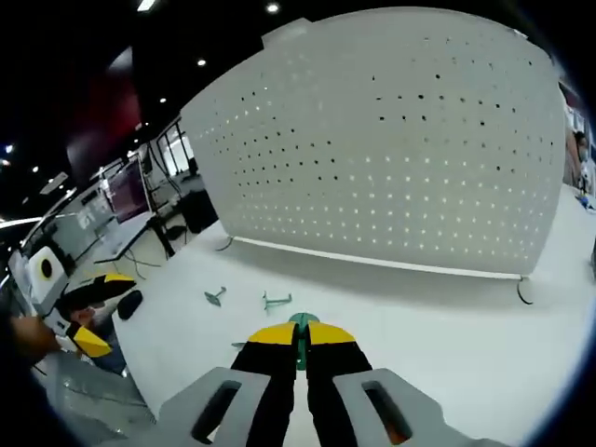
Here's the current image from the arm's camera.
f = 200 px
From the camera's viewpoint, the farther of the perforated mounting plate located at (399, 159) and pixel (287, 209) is pixel (287, 209).
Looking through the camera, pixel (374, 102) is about 18.3 centimetres away.
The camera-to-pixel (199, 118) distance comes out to 32.8 centimetres.
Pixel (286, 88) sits 22.1 centimetres from the camera.
